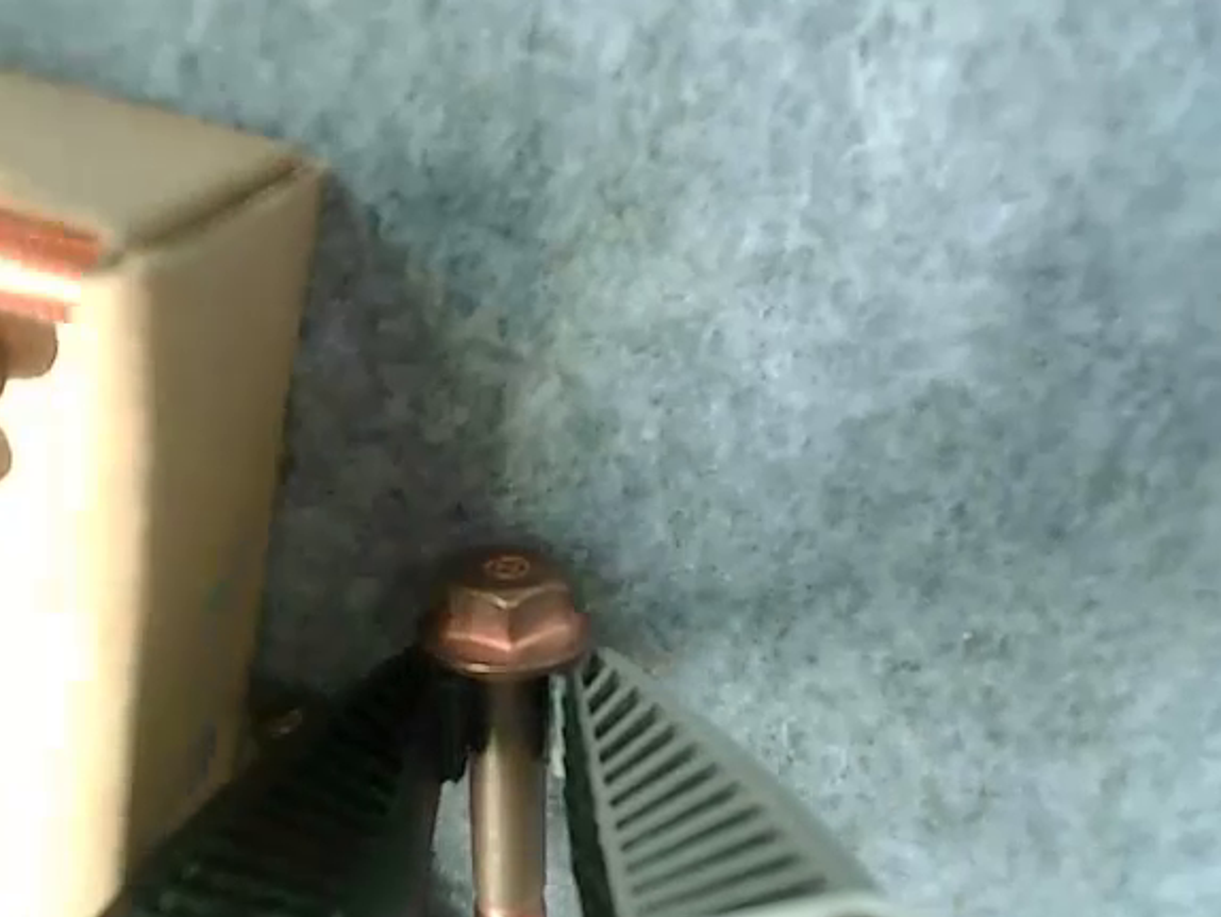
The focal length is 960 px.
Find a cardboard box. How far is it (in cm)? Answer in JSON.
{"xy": [179, 532], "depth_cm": 7.6}
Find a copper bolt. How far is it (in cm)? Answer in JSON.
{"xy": [503, 622], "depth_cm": 10.9}
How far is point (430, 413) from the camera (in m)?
0.115
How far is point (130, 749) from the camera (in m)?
0.075
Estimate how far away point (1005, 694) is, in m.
0.133
